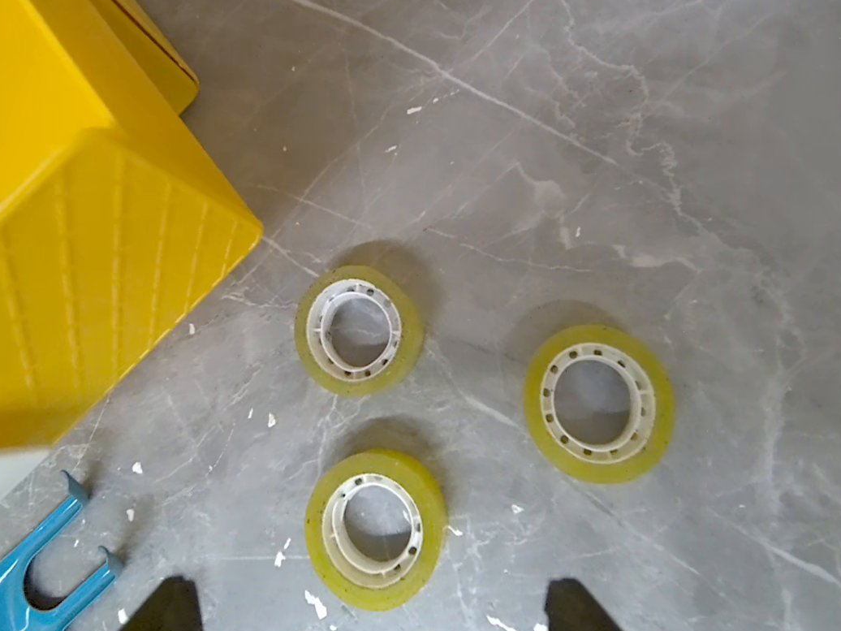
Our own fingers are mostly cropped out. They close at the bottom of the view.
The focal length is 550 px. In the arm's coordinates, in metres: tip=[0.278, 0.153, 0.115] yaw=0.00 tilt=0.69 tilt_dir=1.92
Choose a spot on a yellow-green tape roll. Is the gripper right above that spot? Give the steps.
Yellow-green tape roll: pixel (617, 460)
Where the gripper would land: (440, 507)
Gap right in the picture ≈ 0.056 m
Gap up in the picture ≈ 0.016 m
Picture right, in the arm's axes = (cos(yaw), sin(yaw)) = (cos(0.00), sin(0.00)) = (1.000, 0.000)
Picture up, in the arm's axes = (-sin(yaw), cos(yaw)) = (0.000, 1.000)
Move = gap right × picture right + gap up × picture up = 0.056 × (1.000, 0.000) + 0.016 × (0.000, 1.000) = (0.056, 0.016) m
Goal = tip + move = (0.278, 0.153) + (0.056, 0.016) = (0.334, 0.169) m
Distance to move = √(0.056² + 0.016²) = 0.058 m
Lined up (within 0.02 m)? 0.058 ≥ 0.02, so no
